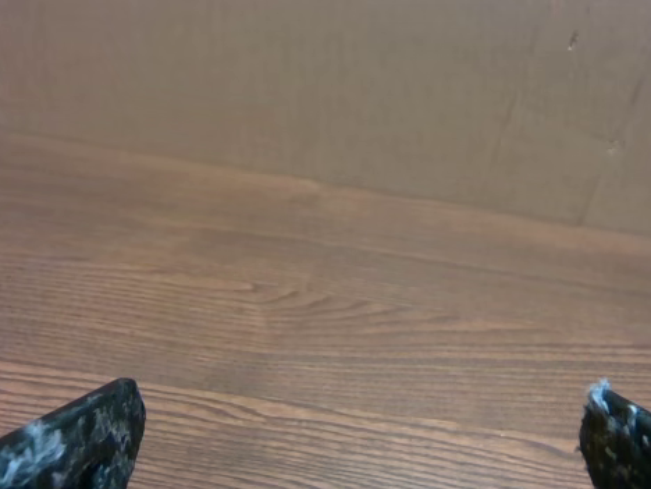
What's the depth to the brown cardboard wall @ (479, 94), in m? 0.540 meters
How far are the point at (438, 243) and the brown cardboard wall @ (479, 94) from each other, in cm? 19.6 centimeters
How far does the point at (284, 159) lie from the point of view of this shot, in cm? 61.0 centimeters
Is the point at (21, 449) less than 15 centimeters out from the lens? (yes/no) yes
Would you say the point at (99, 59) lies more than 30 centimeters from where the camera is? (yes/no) yes
